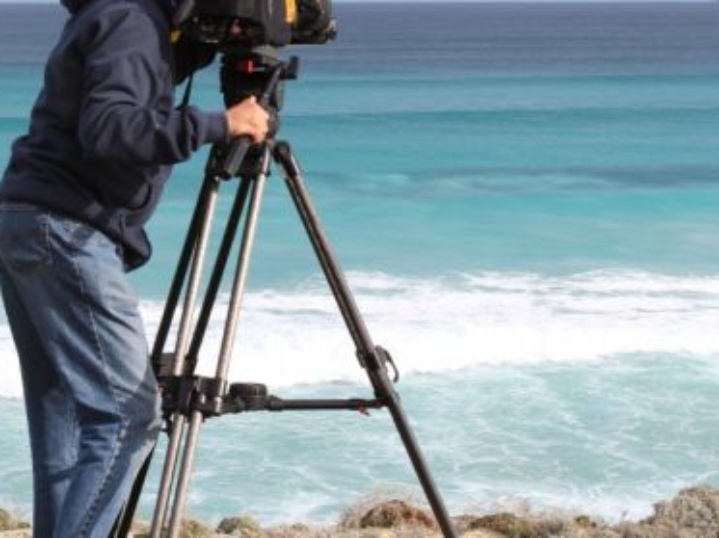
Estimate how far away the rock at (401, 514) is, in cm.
492.6
